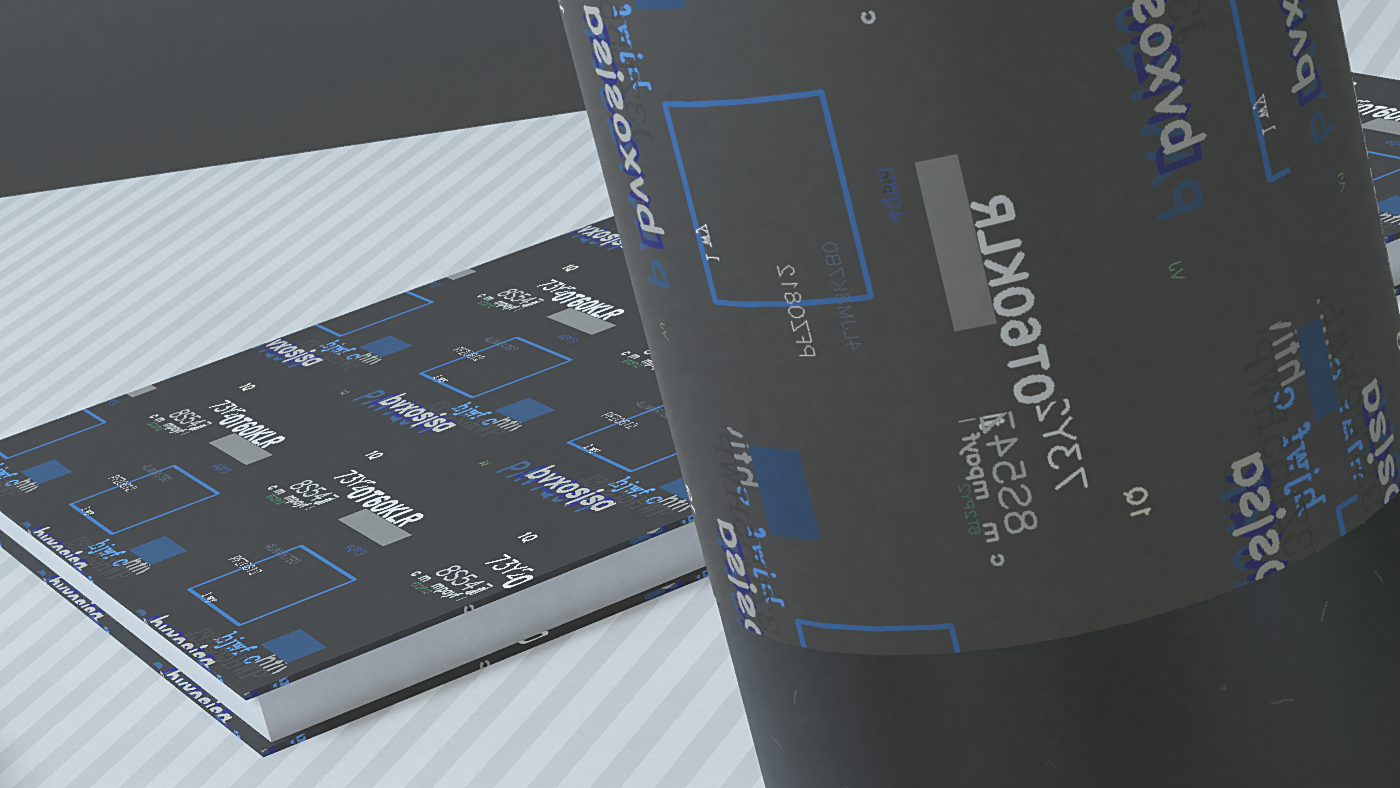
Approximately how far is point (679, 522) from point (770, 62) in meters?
0.175

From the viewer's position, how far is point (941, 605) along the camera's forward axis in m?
0.363

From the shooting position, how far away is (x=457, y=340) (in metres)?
0.629

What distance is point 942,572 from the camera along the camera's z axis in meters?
0.362

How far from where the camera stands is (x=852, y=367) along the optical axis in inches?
14.07

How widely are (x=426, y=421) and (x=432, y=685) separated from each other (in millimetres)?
92

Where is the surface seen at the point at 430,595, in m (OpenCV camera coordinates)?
(-0.037, 0.027, 0.512)

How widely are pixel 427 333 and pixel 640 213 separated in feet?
0.888

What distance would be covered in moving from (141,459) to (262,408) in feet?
0.075

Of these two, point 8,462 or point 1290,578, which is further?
point 8,462

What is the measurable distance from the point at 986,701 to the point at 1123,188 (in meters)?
0.053

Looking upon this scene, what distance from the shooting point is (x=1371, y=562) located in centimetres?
37.2

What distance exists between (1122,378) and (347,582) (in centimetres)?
19.5

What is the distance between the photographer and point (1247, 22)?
0.354m

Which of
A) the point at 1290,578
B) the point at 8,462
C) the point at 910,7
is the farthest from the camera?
the point at 8,462

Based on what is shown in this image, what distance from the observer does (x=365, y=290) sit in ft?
2.340

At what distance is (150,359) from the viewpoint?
70.4cm

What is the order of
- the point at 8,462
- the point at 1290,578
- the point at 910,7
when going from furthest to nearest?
the point at 8,462, the point at 1290,578, the point at 910,7

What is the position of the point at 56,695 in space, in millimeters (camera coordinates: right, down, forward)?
(-92, 43, 539)

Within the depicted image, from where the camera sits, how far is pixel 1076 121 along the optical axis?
347mm

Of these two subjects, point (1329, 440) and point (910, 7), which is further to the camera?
point (1329, 440)

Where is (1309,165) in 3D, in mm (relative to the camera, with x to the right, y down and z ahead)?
(59, -22, 362)
